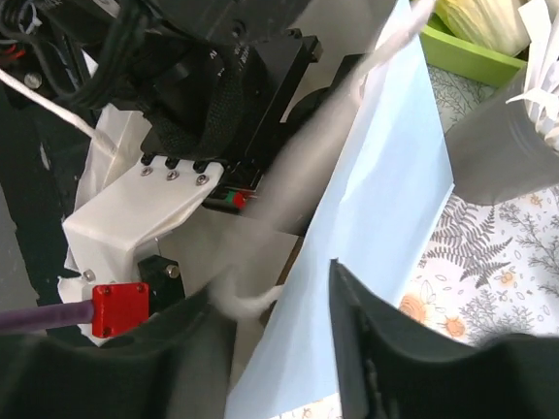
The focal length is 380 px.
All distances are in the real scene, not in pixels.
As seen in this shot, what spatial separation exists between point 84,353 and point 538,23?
31.0 cm

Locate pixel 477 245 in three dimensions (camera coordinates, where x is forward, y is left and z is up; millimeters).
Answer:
(418, -222, -41)

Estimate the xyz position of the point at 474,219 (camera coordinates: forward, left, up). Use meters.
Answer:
(0.422, -0.219, -0.011)

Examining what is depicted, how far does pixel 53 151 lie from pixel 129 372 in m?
0.462

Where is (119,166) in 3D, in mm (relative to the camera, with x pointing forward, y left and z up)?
(220, 91, 25)

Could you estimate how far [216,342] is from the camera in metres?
0.107

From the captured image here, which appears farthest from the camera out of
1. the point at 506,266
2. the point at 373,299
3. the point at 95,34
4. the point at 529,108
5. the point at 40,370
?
the point at 506,266

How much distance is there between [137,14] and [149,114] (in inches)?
3.07

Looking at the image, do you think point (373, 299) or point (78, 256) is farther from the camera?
point (78, 256)

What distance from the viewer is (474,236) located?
41.9cm

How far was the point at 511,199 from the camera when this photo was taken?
426 mm

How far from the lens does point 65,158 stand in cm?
43.7

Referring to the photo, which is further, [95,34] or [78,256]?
[78,256]

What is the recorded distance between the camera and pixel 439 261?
41.5 centimetres

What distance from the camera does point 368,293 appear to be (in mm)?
108

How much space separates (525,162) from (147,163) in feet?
0.941

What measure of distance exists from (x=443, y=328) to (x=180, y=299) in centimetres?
34.0

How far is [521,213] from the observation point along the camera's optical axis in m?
0.423

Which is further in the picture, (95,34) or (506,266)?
(506,266)

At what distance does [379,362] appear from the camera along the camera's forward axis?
0.242 ft

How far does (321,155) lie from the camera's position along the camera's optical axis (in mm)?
168

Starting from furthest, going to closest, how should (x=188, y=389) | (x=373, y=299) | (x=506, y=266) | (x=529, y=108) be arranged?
(x=506, y=266)
(x=529, y=108)
(x=373, y=299)
(x=188, y=389)

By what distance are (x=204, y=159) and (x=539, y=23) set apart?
0.236 meters
